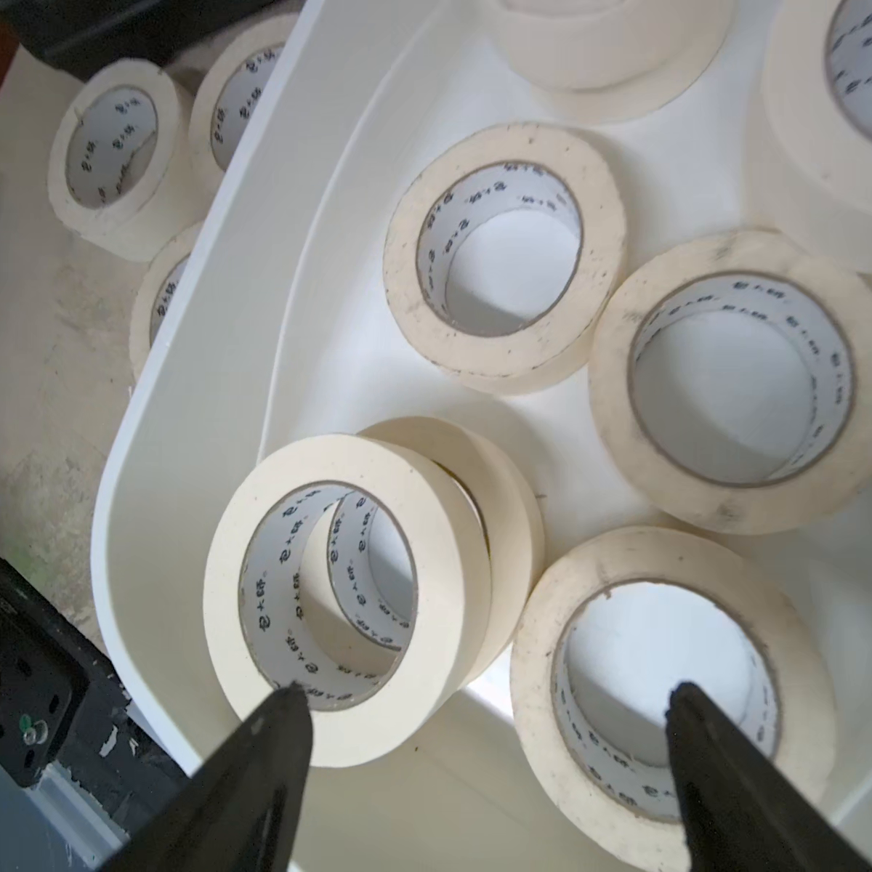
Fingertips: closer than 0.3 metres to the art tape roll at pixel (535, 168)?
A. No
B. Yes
B
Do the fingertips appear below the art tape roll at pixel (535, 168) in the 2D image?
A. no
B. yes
B
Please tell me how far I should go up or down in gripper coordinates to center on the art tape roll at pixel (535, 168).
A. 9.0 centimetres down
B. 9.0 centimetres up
B
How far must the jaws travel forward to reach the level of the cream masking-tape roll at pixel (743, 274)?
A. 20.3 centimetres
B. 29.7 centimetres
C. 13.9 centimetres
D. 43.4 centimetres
C
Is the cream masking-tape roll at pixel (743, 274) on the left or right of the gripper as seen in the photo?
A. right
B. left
A
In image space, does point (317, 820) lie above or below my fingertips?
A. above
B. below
B
